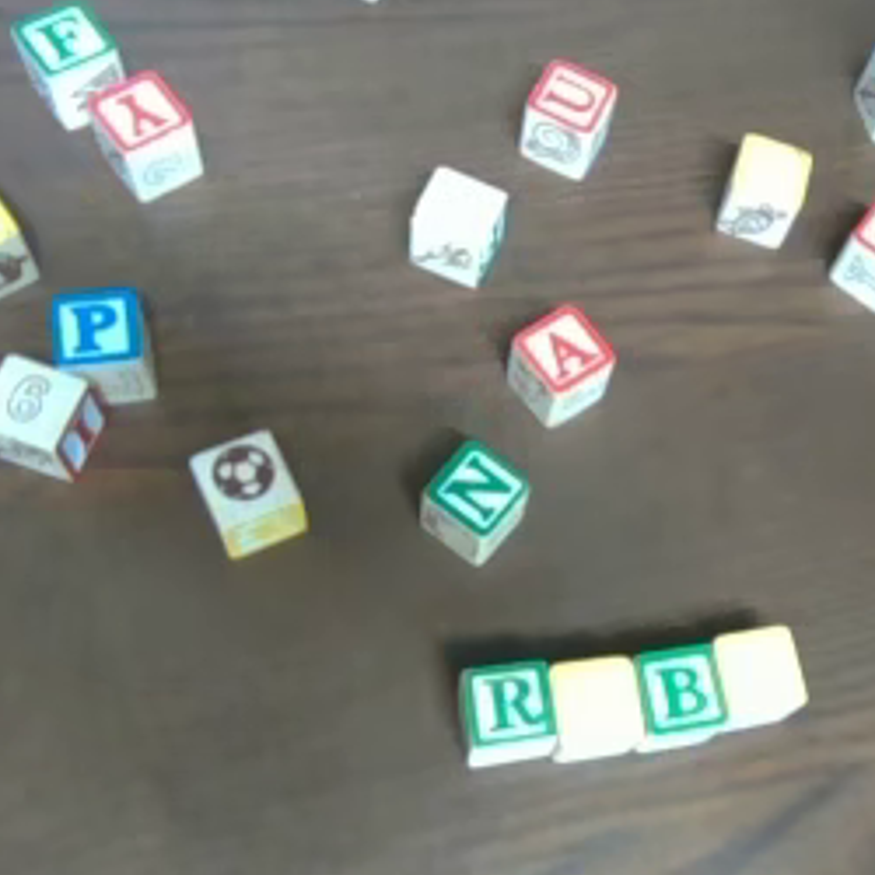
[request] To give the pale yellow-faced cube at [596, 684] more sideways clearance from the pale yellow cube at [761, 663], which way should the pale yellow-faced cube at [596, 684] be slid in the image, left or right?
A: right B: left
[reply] B
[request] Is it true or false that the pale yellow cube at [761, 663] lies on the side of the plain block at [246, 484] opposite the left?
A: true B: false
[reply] A
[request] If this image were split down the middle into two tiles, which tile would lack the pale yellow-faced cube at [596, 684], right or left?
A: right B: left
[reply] B
